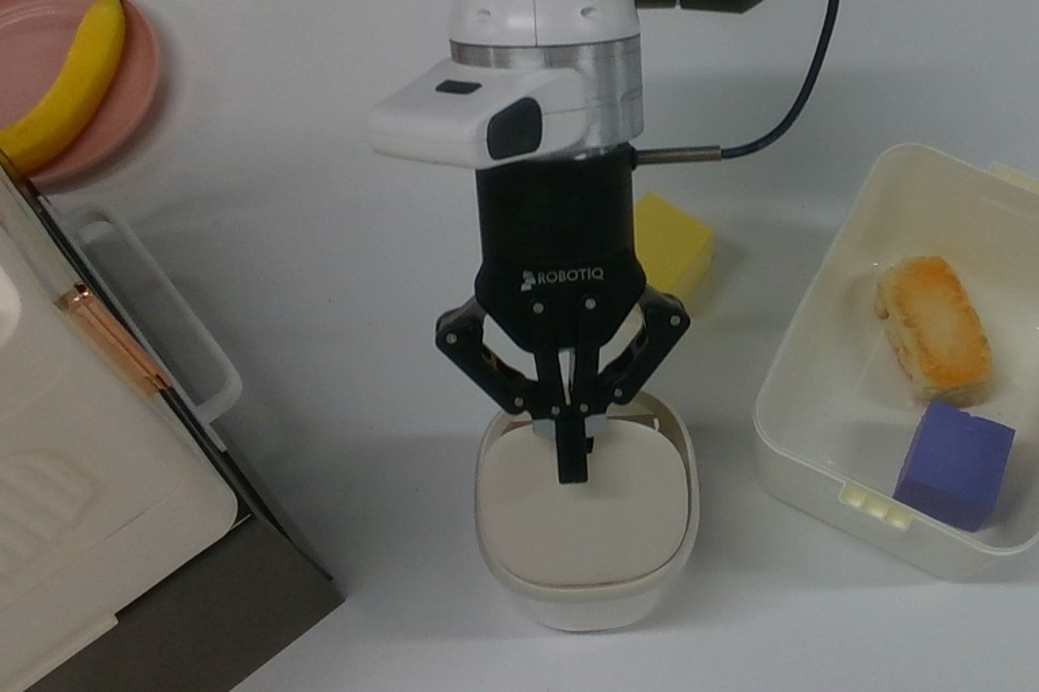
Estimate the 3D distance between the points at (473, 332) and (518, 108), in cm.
13.5
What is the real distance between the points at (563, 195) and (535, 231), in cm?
2.2
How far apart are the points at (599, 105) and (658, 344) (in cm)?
13.1
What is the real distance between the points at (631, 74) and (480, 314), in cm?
14.0
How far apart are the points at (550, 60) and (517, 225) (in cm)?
7.9
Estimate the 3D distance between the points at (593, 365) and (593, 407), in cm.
2.5
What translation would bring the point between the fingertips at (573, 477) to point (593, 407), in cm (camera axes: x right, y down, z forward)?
1.3, -3.9, -2.4
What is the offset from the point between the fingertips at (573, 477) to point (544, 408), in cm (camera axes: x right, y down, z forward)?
-1.2, -3.9, -2.8
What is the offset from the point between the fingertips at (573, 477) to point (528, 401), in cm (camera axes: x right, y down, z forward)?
-2.0, -4.2, -3.0
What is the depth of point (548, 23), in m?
0.519
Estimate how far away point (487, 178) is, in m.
0.559
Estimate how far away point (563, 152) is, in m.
0.550
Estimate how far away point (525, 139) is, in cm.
51.6
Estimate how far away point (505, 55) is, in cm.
52.4
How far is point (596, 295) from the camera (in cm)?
58.6
